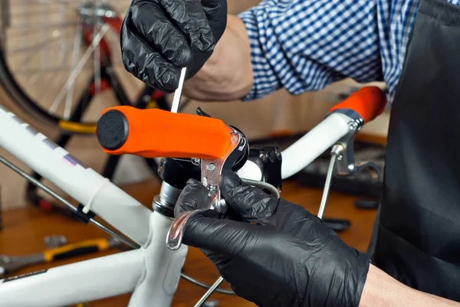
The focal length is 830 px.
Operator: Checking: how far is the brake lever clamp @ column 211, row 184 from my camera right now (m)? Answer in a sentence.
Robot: The depth of the brake lever clamp @ column 211, row 184 is 0.633 meters.
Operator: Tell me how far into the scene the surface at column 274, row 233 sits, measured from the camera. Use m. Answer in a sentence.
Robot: The surface at column 274, row 233 has a depth from the camera of 0.606 meters.
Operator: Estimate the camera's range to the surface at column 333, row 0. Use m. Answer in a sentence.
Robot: The camera sees the surface at column 333, row 0 at a depth of 0.915 meters.
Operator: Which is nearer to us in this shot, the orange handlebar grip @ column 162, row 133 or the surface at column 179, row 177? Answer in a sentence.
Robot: Of the orange handlebar grip @ column 162, row 133 and the surface at column 179, row 177, the lower depth value goes to the orange handlebar grip @ column 162, row 133.
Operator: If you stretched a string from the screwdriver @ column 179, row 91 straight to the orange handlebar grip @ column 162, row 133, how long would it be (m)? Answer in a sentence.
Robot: The 3D distance between the screwdriver @ column 179, row 91 and the orange handlebar grip @ column 162, row 133 comes to 0.109 meters.
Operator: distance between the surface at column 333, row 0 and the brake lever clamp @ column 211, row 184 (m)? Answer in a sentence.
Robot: The direct distance between the surface at column 333, row 0 and the brake lever clamp @ column 211, row 184 works out to 0.364 meters.
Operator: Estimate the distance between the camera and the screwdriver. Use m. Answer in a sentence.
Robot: From where the picture was taken, the screwdriver is about 0.657 meters away.
